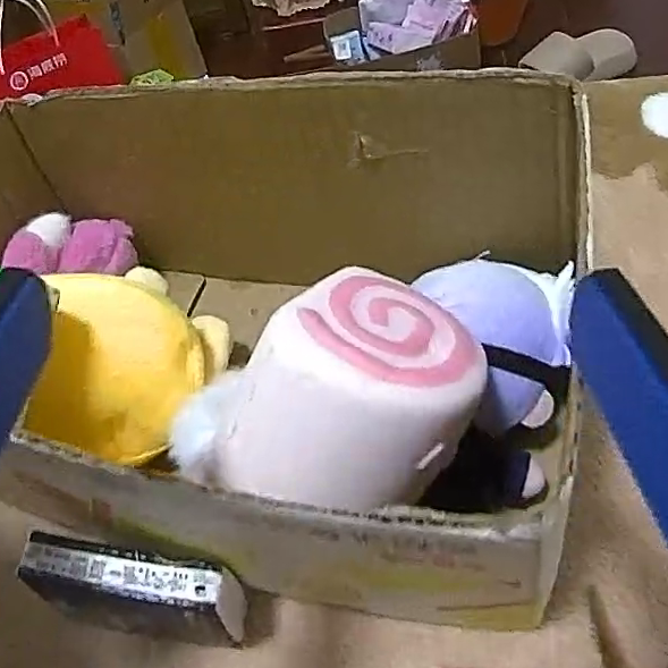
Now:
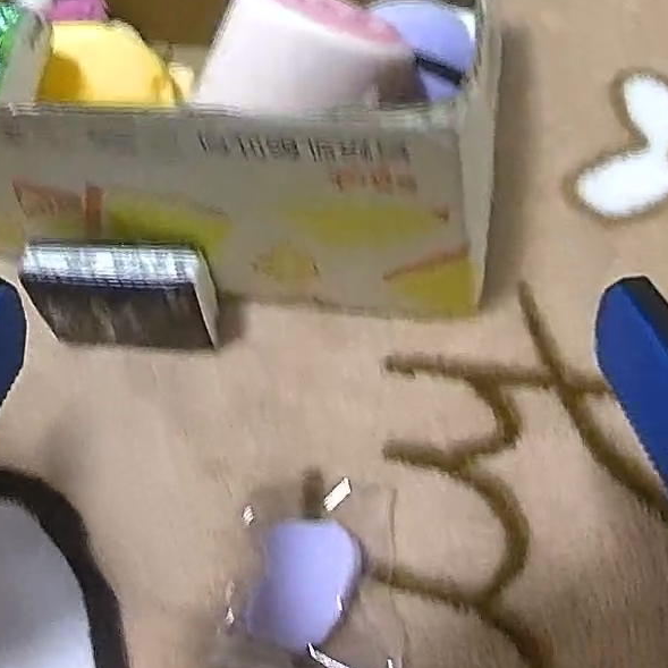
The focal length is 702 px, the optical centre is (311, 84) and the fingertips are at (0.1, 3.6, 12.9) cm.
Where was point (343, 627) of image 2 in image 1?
out of view
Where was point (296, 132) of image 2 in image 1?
[343, 527]
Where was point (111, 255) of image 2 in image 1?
[122, 565]
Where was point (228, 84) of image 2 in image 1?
[268, 429]
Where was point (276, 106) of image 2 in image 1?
[322, 465]
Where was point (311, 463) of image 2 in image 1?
out of view
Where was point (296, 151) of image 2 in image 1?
[342, 537]
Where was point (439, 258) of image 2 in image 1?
[503, 604]
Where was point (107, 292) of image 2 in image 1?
[115, 598]
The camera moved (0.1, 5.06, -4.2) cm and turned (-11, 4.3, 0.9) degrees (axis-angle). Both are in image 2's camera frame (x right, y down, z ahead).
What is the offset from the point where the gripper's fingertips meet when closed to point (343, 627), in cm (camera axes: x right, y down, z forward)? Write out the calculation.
In image 1: out of view, so can't triangulate
Depth by eye ≈ 16.3 cm
Right of the camera ≈ 0.9 cm
Down from the camera ≈ 16.3 cm
Offset = (right, down, depth) - fingertips = (0.9, 16.3, 16.3) - (0.1, 3.6, 12.9) = (0.8, 12.7, 3.4) cm
Between the fingers? no
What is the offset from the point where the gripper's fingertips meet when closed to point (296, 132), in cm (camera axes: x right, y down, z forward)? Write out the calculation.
In image 1: (343, 527)
Lens distortion: too large to triangulate
Depth by eye ≈ 17.5 cm
Right of the camera = (x - centre x) × depth / focal length = (296 - 311) × 17.5 / 702 = -0.4 cm
Down from the camera = (y - centre y) × depth / focal length = (132 - 84) × 17.5 / 702 = 1.2 cm
Offset = (right, down, depth) - fingertips = (-0.4, 1.2, 17.5) - (0.1, 3.6, 12.9) = (-0.5, -2.4, 4.6) cm
Between the fingers? no
